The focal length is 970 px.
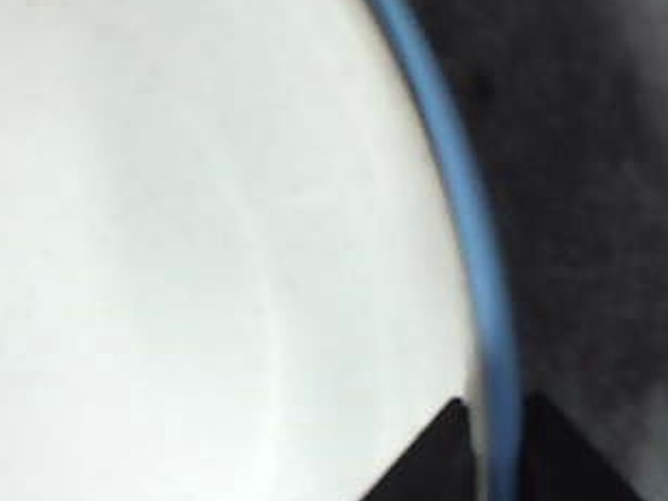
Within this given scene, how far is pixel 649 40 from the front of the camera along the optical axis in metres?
0.120

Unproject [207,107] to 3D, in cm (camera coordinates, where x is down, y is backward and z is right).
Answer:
(-2.2, -15.1, -1.9)

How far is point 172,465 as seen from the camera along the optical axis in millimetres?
170

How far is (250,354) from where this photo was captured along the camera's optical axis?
158 mm

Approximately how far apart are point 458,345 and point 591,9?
4.8 centimetres

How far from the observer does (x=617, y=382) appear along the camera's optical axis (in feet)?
0.430

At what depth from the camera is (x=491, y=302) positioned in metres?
0.123

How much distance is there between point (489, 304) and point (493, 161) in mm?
23

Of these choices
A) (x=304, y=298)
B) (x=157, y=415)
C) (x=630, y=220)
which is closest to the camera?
(x=630, y=220)

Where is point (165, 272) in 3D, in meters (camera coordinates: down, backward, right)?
(0.003, -0.164, -0.026)

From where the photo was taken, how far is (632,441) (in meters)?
0.131

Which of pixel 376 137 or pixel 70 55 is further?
pixel 70 55

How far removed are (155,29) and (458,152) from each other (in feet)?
0.176

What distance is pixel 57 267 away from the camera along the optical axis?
17.5 centimetres

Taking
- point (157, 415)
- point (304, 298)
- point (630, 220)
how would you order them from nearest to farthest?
point (630, 220), point (304, 298), point (157, 415)

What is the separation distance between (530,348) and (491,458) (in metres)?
0.024

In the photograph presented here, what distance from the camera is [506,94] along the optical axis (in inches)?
5.22

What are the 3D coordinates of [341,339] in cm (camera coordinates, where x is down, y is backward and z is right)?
(1.3, -14.6, 0.1)

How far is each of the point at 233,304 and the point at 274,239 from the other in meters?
0.014

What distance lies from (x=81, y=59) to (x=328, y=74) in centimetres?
4.9

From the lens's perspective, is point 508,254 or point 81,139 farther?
point 81,139

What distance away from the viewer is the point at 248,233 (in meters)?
0.153

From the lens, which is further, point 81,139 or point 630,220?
point 81,139
